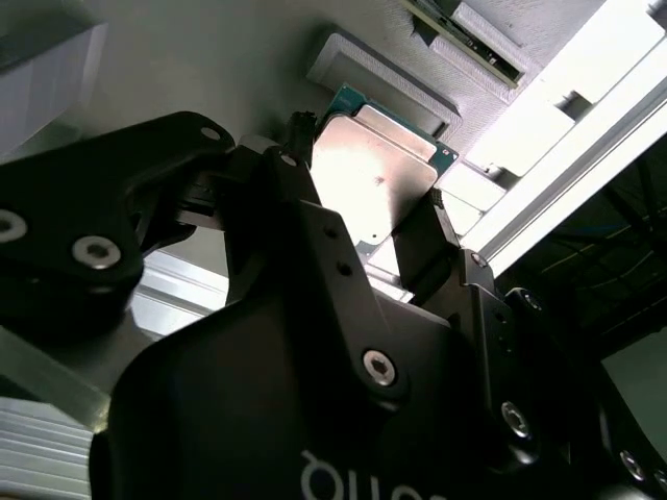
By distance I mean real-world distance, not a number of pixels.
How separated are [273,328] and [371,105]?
0.084m

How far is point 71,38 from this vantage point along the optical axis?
0.129m

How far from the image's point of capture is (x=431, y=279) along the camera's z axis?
135 mm

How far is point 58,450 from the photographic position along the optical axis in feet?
1.240

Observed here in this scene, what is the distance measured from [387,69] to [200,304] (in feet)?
0.565

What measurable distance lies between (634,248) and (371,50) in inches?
57.18

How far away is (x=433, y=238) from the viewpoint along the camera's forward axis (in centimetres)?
14.1

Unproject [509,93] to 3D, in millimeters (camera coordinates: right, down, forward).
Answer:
(57, -50, 132)

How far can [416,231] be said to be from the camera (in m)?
0.151

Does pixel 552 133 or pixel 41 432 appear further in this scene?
pixel 41 432

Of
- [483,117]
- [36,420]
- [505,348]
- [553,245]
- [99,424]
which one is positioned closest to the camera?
[99,424]

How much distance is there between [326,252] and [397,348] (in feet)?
0.078

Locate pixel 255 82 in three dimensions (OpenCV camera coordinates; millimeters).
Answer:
(-28, -62, 155)

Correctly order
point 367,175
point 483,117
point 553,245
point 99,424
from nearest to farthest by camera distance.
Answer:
point 99,424 < point 367,175 < point 483,117 < point 553,245

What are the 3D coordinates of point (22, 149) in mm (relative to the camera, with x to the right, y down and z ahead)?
(-131, -42, 174)

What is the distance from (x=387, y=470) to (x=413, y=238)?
3.89 inches

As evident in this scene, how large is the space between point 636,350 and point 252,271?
1.270 m

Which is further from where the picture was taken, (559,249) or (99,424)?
(559,249)

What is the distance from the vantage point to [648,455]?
92mm

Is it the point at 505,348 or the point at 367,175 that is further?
the point at 367,175

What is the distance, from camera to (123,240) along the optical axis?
68mm

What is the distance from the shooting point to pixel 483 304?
0.339 feet

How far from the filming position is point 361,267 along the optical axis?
0.088 metres
